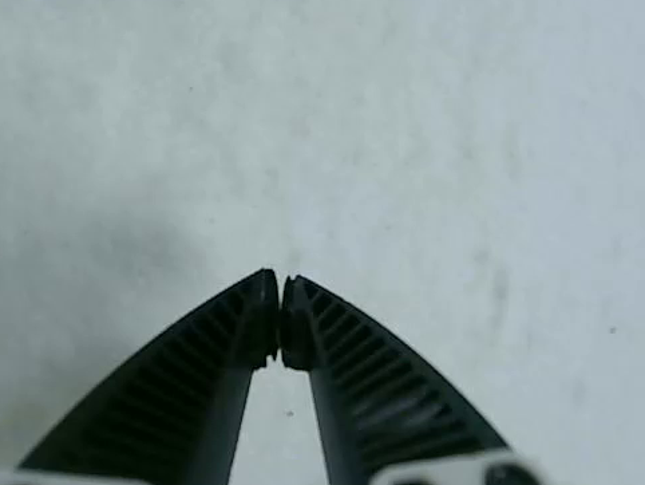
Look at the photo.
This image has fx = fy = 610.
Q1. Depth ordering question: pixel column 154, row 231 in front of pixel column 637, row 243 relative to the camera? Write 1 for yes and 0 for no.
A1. 1

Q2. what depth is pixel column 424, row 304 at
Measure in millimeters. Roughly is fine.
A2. approximately 188 mm

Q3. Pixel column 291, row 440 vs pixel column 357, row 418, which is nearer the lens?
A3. pixel column 357, row 418

